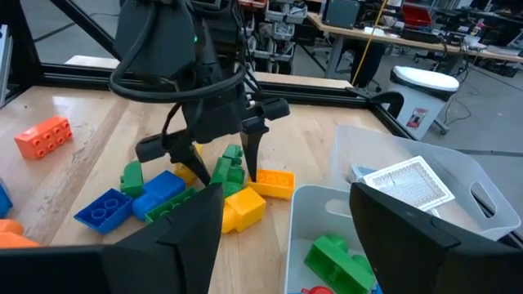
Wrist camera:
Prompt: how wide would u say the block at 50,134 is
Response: Approximately 3.8 cm

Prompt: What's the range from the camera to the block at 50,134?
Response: Approximately 35.1 cm

